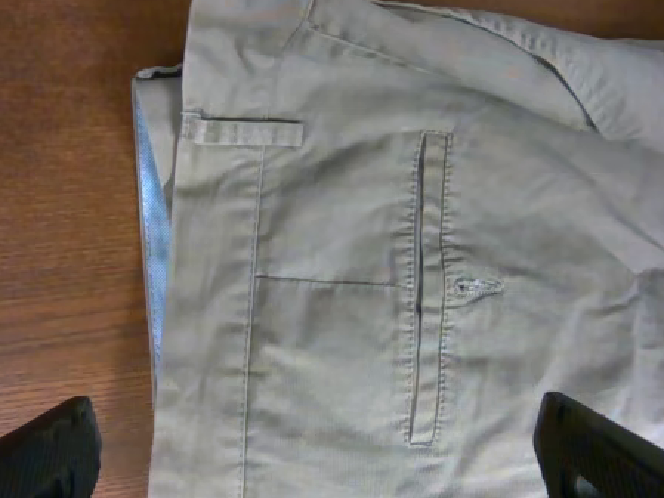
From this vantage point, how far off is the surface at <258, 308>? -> approximately 219 millimeters
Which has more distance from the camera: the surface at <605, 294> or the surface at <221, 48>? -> the surface at <605, 294>
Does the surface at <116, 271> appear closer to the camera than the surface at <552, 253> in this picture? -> yes
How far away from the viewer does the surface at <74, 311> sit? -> approximately 200 millimeters
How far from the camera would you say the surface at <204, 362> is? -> approximately 212 millimeters
